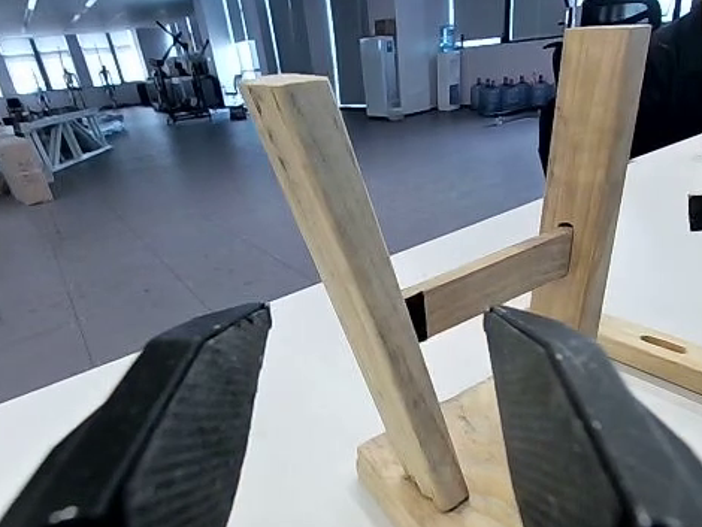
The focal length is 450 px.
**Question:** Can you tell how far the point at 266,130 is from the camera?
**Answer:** 146 millimeters.

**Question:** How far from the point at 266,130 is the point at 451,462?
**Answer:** 173 millimeters.

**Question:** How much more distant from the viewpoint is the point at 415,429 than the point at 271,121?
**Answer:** 61 millimeters.

